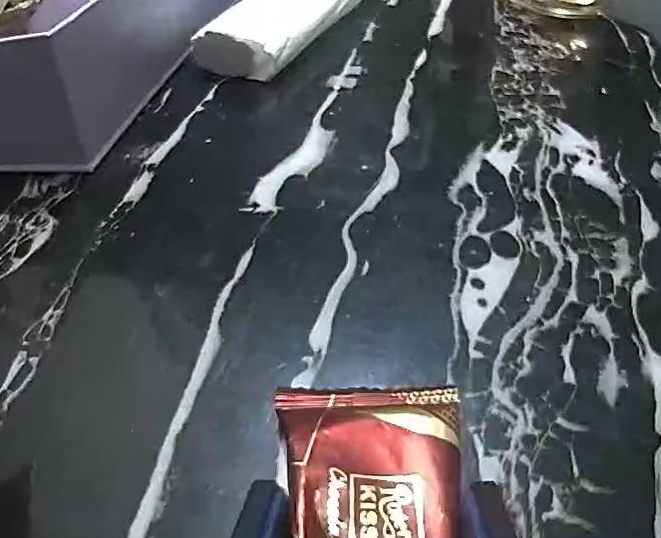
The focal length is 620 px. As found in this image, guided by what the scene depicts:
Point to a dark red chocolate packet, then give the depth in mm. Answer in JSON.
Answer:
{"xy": [373, 535], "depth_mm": 107}

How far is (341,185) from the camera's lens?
0.201 meters

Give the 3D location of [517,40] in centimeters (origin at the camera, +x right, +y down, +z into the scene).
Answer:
(9.1, -11.6, 28.2)

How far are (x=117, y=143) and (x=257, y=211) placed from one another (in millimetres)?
78

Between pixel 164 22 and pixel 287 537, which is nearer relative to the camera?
pixel 287 537

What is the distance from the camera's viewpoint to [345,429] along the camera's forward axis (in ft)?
0.401

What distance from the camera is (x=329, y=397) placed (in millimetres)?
129

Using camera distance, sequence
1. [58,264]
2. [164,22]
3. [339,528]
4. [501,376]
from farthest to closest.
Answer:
[164,22], [58,264], [501,376], [339,528]

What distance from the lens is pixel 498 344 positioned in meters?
0.152

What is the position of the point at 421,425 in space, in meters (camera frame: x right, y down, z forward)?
(0.019, 0.032, 0.123)

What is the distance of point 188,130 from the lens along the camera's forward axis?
23.2 cm

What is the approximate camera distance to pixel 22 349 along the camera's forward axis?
15.9cm

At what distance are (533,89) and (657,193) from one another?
7.7 centimetres

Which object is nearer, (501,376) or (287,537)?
(287,537)

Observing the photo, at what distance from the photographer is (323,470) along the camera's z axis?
0.117 m

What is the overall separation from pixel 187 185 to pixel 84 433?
96 mm

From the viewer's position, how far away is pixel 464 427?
136 millimetres

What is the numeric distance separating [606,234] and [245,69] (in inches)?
6.36
